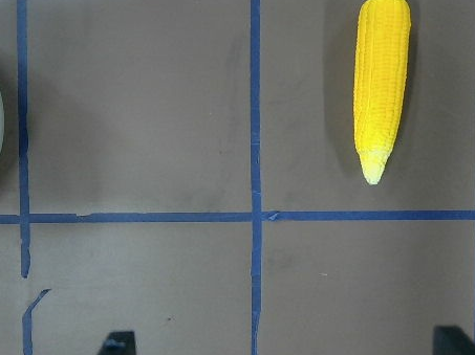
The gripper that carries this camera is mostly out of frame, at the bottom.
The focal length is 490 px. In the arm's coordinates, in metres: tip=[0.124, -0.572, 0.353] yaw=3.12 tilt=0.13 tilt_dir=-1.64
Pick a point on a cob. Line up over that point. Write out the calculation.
Cob: pixel (384, 22)
Where the gripper would land: (258, 227)
Offset right in the image: about 0.121 m
Offset up in the image: about 0.197 m
Image right, in the arm's axes = (cos(yaw), sin(yaw)) = (cos(3.12), sin(3.12)) = (-1.000, 0.022)
Image up, in the arm's axes = (-sin(yaw), cos(yaw)) = (-0.022, -1.000)
Move = offset right * image right + offset up * image up = 0.121 * (-1.000, 0.022) + 0.197 * (-0.022, -1.000) = (-0.125, -0.194) m
Goal = tip + move = (0.124, -0.572) + (-0.125, -0.194) = (-0.001, -0.766) m
Distance to move = sqrt((-0.125)^2 + (-0.194)^2) = 0.231 m
Lined up to begin with (within 0.02 m)? 0.231 >= 0.02, so no
